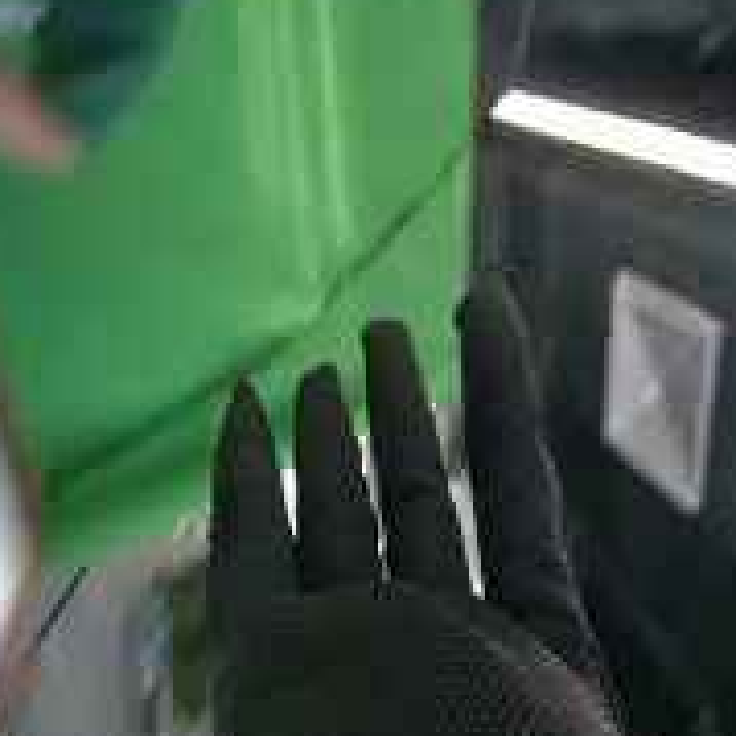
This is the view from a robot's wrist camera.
[request] From the camera, how far is point <614, 178>? No need to be exact. Tell me briefly.
[reply] I'd say 1.9 m.
[request] So which is further, point <207, 281> or point <532, 174>? Tell me briefly.
[reply] It's point <532, 174>.
[request] Find the difference in distance from the camera, point <413, 248> versus point <191, 117>. No need to be exact. Tell me briefly.
[reply] That's about 0.3 m.
[request] How far away from the viewer does point <228, 232> sit? No need to be exact. Tell me briefly.
[reply] About 1.3 m from the camera.
[request] Please report the distance between the lens and point <88, 232>. No need to be exact. Tell me briefly.
[reply] 1.2 m, roughly.
